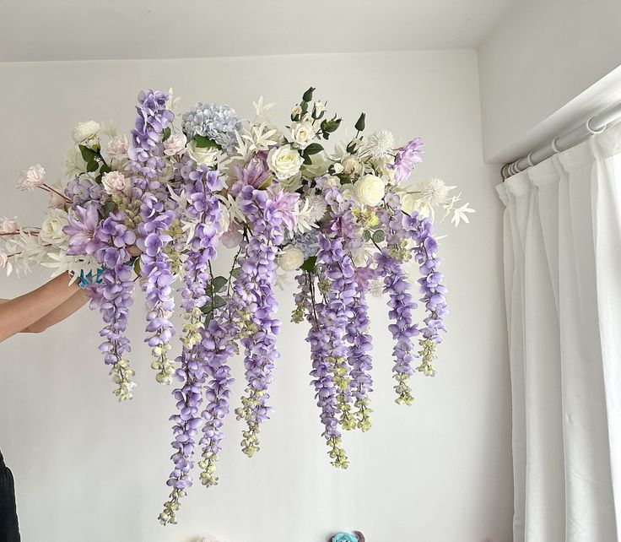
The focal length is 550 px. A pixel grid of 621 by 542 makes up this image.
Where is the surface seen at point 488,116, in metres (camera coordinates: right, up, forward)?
(0.73, 0.63, 2.23)

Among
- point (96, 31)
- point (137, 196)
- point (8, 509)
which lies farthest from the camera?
point (96, 31)

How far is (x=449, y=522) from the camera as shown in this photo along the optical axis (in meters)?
2.16

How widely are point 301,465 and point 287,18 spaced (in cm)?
171

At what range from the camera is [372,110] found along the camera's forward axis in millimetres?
2271

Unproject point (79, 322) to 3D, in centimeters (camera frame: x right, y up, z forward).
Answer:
(-91, -20, 216)

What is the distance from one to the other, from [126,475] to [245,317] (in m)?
1.39

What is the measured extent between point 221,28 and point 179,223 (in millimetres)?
1313

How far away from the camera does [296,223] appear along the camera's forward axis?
112 centimetres

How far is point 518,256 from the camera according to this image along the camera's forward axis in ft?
6.97

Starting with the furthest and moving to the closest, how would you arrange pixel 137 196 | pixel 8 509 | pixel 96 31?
pixel 96 31, pixel 8 509, pixel 137 196

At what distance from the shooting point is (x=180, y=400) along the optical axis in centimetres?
113

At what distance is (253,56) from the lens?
7.48ft

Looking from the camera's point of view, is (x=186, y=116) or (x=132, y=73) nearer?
(x=186, y=116)

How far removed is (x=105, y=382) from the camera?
2.15 m

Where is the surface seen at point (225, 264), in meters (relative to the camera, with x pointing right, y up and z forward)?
(-0.34, 0.03, 2.17)

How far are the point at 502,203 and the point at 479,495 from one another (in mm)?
1176

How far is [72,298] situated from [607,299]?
1.53 m

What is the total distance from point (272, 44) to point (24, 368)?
162 centimetres

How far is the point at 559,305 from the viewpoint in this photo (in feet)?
6.05

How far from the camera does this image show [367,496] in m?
2.16

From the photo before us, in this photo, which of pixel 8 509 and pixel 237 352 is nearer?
pixel 237 352
